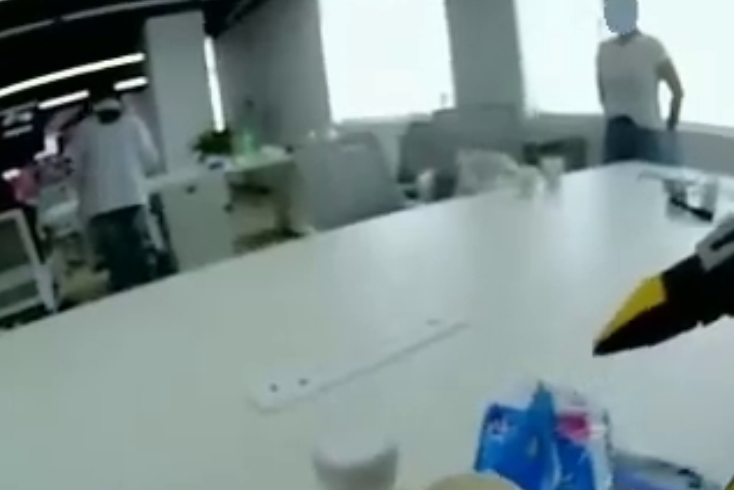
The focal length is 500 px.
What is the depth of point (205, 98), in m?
4.958
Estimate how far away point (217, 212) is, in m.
3.001
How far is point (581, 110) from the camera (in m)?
2.401
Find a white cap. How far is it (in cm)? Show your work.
Position in the image: (351, 463)
Opposite edges: (314, 466), (396, 466)
Size in pixels = 396 - 314 = 82 px
Physical size: about 3.0 cm
Distance = focal length * physical size / size in pixels = 500 * 3.0 / 82 = 18.3 cm
